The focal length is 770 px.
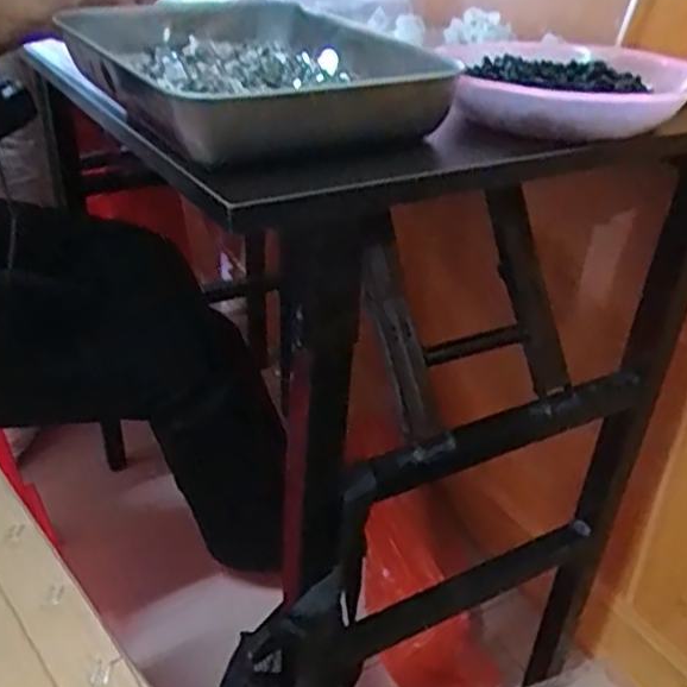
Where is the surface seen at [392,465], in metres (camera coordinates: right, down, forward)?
(0.038, 0.094, 0.591)

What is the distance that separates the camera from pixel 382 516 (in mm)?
1048

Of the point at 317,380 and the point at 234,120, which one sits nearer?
the point at 234,120

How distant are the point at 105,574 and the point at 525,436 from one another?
725mm

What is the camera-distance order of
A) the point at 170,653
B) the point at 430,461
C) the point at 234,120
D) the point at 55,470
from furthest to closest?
1. the point at 55,470
2. the point at 170,653
3. the point at 430,461
4. the point at 234,120

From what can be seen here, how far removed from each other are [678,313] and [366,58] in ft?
1.184

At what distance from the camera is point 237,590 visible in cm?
105.6

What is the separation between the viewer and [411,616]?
2.325 feet

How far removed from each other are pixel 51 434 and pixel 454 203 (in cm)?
74.1

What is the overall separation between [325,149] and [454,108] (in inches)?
3.65

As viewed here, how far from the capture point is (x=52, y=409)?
0.862 metres

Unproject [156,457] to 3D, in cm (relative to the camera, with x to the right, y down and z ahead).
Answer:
(-32.2, 19.5, 131.3)

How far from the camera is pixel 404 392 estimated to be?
0.617 m

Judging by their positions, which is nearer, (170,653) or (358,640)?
(358,640)

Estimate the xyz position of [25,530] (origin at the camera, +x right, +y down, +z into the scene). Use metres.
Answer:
(-0.226, 0.133, 0.540)

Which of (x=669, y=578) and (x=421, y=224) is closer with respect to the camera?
(x=669, y=578)

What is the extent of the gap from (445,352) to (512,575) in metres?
0.284

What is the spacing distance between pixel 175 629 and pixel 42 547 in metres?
0.566

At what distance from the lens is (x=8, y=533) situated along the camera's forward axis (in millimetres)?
532

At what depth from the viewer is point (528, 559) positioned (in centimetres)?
78.2

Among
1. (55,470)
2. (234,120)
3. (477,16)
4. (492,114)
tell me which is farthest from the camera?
(55,470)

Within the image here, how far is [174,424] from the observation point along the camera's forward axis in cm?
88.0

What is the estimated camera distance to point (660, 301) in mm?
682
